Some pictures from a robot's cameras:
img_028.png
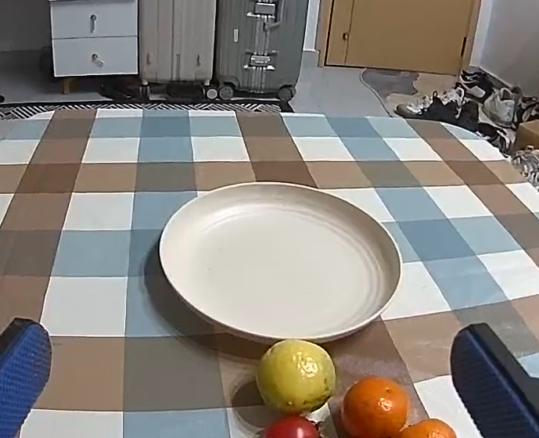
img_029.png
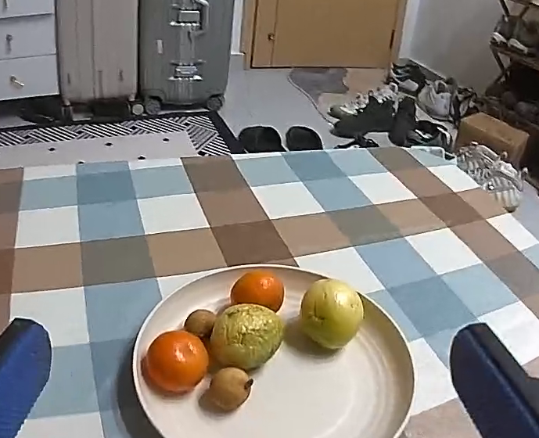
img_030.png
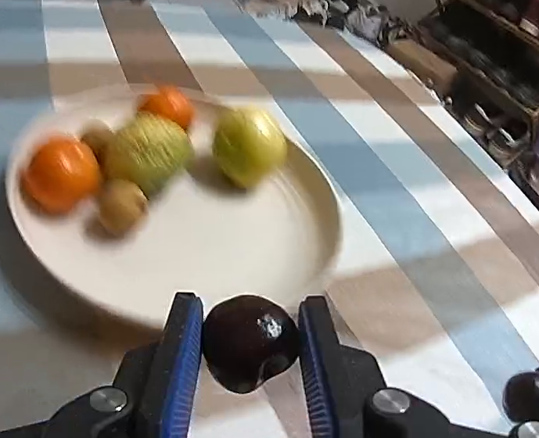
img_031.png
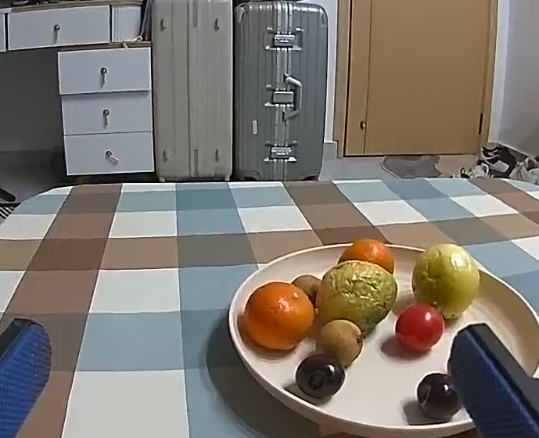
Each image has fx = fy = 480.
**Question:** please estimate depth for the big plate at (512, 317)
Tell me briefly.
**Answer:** 0.29 m, roughly.

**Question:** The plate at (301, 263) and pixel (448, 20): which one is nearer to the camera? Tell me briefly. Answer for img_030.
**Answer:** That's the plate at (301, 263).

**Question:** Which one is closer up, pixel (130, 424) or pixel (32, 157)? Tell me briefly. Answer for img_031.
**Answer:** That's pixel (130, 424).

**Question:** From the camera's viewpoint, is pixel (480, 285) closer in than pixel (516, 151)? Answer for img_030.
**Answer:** yep

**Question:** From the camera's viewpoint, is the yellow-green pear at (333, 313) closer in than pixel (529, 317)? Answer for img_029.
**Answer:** yep

